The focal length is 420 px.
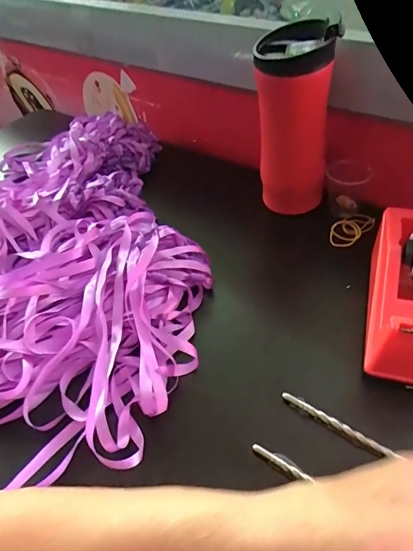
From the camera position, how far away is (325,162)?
0.49 m

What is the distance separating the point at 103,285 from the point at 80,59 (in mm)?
458

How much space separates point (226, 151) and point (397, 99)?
25.2cm

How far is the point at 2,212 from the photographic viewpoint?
492 millimetres

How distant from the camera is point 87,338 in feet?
1.28

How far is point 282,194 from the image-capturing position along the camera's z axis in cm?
49.4

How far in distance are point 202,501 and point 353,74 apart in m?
0.50

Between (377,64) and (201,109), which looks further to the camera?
(201,109)

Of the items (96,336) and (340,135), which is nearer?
(96,336)

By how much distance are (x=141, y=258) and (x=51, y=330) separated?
10.8cm

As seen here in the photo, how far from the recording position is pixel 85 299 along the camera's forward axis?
0.41m

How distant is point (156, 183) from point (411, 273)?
376 mm

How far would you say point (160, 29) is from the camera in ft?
2.24

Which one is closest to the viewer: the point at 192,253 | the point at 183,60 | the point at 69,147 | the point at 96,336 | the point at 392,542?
the point at 392,542

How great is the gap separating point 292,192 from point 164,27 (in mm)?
396

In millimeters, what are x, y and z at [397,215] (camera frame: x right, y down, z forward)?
(178, -56, 395)

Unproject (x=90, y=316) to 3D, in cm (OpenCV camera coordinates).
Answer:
(-10.9, 3.8, 39.7)

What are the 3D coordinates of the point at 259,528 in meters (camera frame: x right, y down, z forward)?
(0.023, 0.107, 0.179)

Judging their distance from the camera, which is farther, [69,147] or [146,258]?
[69,147]

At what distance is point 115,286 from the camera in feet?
1.36

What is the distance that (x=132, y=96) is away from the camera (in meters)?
0.68

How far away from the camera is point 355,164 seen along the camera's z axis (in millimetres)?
478

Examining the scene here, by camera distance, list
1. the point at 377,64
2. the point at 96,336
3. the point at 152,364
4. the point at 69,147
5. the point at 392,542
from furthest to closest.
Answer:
the point at 69,147
the point at 377,64
the point at 96,336
the point at 152,364
the point at 392,542
